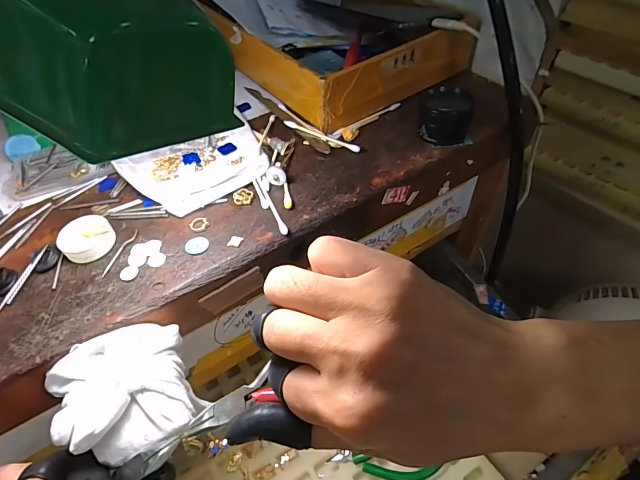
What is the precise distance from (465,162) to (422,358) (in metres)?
0.218

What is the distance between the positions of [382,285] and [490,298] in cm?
31.0

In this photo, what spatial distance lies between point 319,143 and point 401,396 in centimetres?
22.1

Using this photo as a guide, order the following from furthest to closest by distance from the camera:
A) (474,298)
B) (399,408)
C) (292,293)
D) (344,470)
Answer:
1. (474,298)
2. (344,470)
3. (292,293)
4. (399,408)

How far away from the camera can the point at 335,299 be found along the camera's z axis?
0.538ft

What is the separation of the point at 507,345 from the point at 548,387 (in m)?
0.022

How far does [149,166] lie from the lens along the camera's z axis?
30.8 centimetres

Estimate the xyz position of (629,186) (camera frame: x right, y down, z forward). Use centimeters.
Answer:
(43.6, -7.6, 55.3)

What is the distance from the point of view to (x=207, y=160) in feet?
1.032

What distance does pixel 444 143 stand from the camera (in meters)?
0.315

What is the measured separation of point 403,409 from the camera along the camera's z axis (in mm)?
149

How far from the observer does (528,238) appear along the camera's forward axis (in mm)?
729

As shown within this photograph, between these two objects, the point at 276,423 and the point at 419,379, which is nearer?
the point at 419,379

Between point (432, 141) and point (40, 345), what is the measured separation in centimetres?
29.4

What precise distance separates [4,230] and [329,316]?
0.855 feet

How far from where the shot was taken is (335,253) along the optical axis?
175 millimetres

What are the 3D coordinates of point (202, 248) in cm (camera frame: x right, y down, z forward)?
(-7.7, 0.6, 25.8)

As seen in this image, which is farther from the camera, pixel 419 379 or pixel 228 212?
pixel 228 212

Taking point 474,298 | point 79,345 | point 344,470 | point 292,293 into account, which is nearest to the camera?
point 292,293

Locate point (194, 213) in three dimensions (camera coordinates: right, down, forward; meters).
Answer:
(-0.089, -0.019, 0.279)

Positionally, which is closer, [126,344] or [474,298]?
[126,344]

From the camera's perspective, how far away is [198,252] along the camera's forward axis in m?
0.256

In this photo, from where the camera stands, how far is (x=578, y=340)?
0.171 meters
